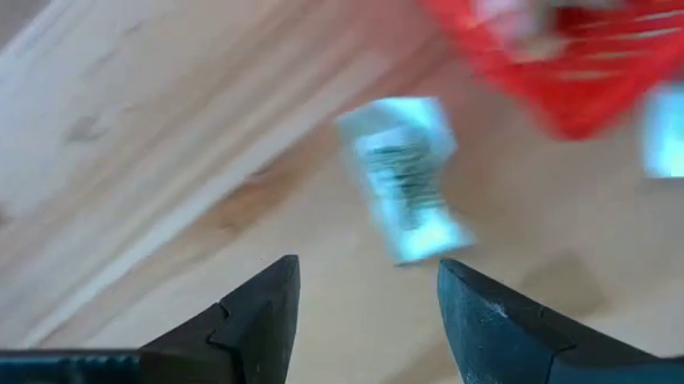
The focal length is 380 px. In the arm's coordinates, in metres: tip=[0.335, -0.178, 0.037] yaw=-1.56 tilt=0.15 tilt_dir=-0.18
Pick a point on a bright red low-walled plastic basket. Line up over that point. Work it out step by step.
Bright red low-walled plastic basket: pixel (627, 63)
Spot straight below the gripper: (363, 243)
Gap right in the picture ≈ 0.051 m
Gap up in the picture ≈ 0.055 m
Picture right, in the arm's axes = (cos(yaw), sin(yaw)) = (cos(-1.56), sin(-1.56)) = (0.011, -1.000)
Picture up, in the arm's axes = (-sin(yaw), cos(yaw)) = (1.000, 0.011)
Move = gap right · picture right + gap up · picture up = 0.051 · (0.011, -1.000) + 0.055 · (1.000, 0.011) = (0.056, -0.050) m
New position = tip + move = (0.335, -0.178) + (0.056, -0.050) = (0.391, -0.228) m
Distance to move = √(0.056² + (-0.050)²) = 0.075 m
Lined up before moving (within 0.02 m)? 0.075 ≥ 0.02, so no
